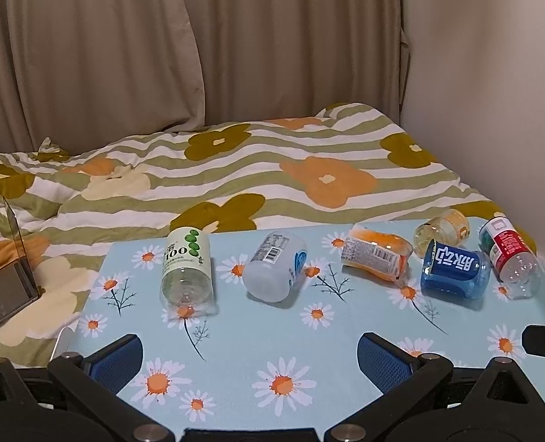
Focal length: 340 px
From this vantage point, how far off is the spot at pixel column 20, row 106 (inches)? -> 52.0 in, roughly.
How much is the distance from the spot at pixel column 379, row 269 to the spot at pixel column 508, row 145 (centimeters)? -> Close to 77.7 cm.
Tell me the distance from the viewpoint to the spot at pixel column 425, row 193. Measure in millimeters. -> I'd estimate 861 mm.
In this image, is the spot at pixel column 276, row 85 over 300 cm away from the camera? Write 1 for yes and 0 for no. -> 0
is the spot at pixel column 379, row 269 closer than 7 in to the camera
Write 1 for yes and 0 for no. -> 0
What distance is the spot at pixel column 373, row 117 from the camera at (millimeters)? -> The camera is 1287 mm from the spot at pixel column 373, row 117.
